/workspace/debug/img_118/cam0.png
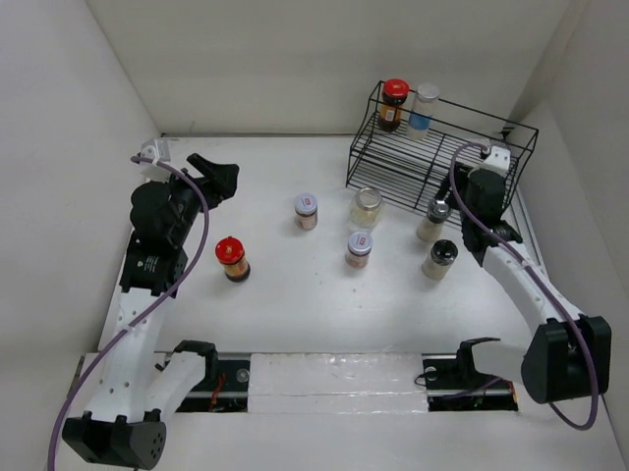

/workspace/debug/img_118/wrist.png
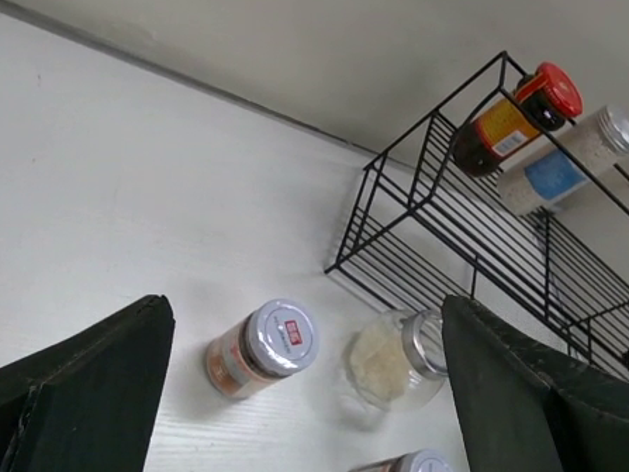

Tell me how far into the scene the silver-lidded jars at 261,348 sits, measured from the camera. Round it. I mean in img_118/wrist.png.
42 centimeters

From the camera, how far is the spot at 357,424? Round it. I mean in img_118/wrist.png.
55 centimeters

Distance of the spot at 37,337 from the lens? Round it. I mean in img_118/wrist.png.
42 centimeters

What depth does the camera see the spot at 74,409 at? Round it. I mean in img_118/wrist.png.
9 centimeters

